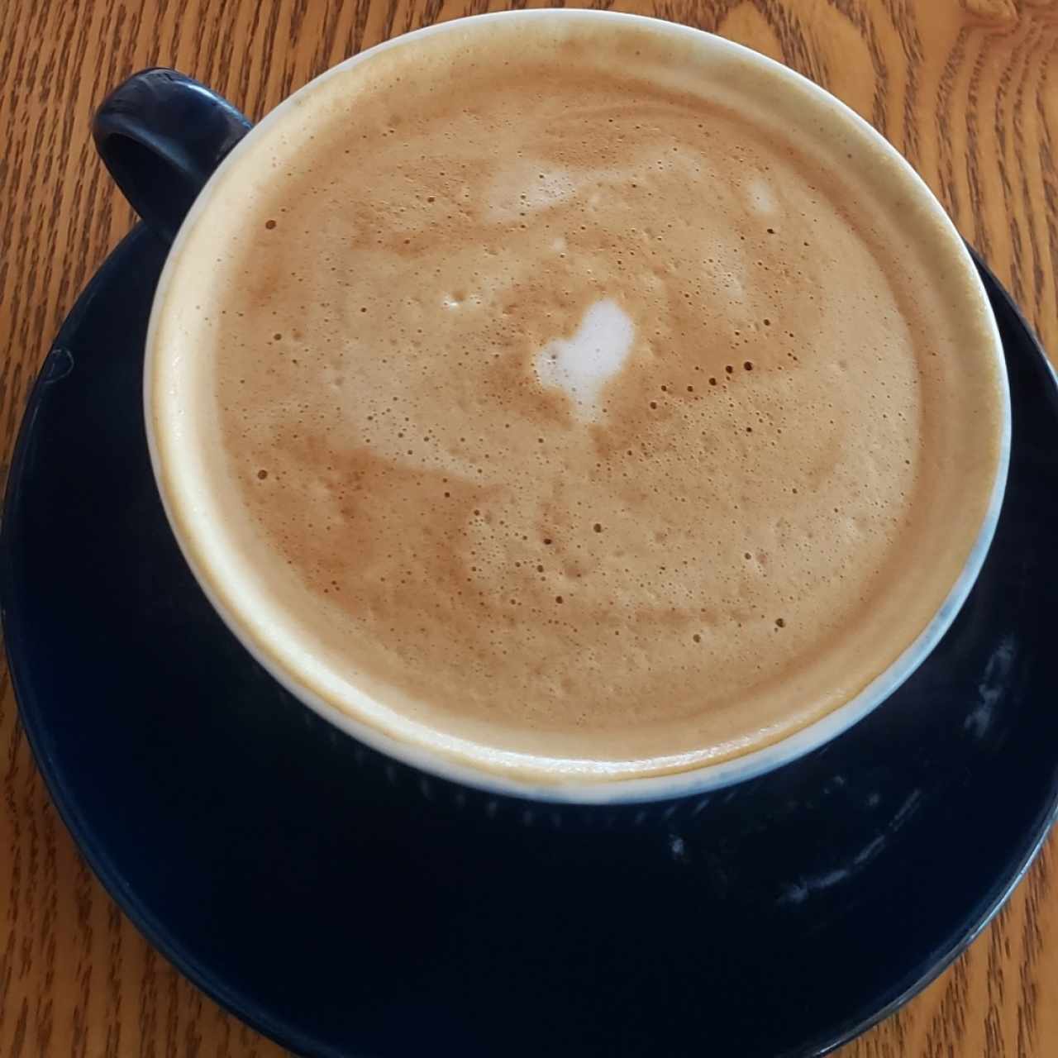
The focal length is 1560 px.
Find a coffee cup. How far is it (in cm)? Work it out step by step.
Location: (564, 397)
Opposite edges: (101, 150), (977, 569)
Span in pixels = √((977 - 101)² + (569 - 150)²) = 971 px
Actual span ≈ 12.2 cm
Distance from the camera = focal length · actual span / span in pixels = 1560 · 12.2 / 971 = 19.6 cm
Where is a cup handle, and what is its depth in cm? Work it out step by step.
Location: (164, 142)
Opposite edges: (155, 233), (174, 70)
Span in pixels = √((174 - 155)² + (233 - 70)²) = 164 px
Actual span ≈ 2.2 cm
Distance from the camera = focal length · actual span / span in pixels = 1560 · 2.2 / 164 = 20.9 cm
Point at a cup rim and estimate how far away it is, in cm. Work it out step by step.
Location: (638, 783)
Opposite edges: (295, 91), (809, 751)
Span in pixels = √((809 - 295)² + (751 - 91)²) = 837 px
Actual span ≈ 9.8 cm
Distance from the camera = focal length · actual span / span in pixels = 1560 · 9.8 / 837 = 18.3 cm
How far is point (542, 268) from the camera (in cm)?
20.3
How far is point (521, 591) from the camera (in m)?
0.188
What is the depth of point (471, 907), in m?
0.202
